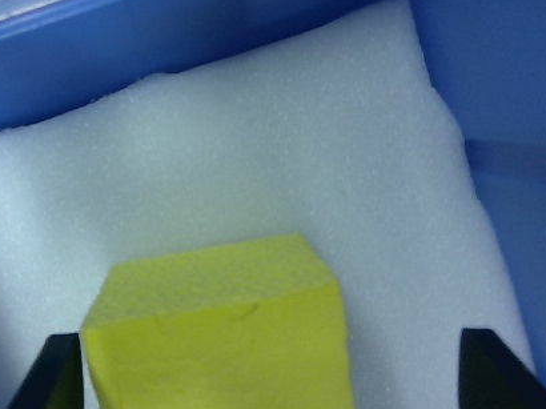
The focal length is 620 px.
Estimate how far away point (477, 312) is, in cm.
19.8
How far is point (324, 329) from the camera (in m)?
0.134
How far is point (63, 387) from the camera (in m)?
0.125
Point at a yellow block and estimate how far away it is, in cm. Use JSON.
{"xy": [216, 344], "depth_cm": 13.4}
